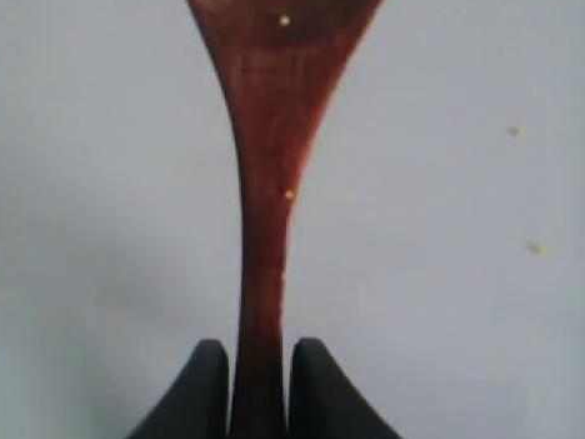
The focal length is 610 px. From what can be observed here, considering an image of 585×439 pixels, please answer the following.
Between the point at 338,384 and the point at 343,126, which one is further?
the point at 343,126

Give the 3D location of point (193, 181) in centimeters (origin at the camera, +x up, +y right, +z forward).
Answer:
(0.9, -2.4, 14.9)

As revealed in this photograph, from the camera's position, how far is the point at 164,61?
0.496 ft

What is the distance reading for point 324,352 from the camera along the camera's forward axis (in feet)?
0.364

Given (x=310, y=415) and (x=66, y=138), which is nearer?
(x=310, y=415)

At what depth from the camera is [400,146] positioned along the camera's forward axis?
0.483ft

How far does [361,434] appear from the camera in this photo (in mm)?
84

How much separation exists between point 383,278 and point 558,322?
0.131ft

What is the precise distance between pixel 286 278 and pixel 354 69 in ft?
0.172

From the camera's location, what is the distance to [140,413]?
0.146m

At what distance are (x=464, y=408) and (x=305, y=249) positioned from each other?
2.00 inches

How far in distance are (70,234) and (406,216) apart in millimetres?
82

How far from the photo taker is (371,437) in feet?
0.274

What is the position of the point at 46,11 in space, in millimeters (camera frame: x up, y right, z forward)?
(52, -62, 153)

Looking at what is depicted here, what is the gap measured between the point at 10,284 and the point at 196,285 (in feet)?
0.152

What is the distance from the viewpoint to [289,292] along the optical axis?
146mm

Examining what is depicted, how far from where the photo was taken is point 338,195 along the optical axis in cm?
14.7

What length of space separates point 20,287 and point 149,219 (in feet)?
0.118

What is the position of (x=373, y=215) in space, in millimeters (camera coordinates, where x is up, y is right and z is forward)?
(1, 19, 147)

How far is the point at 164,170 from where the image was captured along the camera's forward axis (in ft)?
0.490
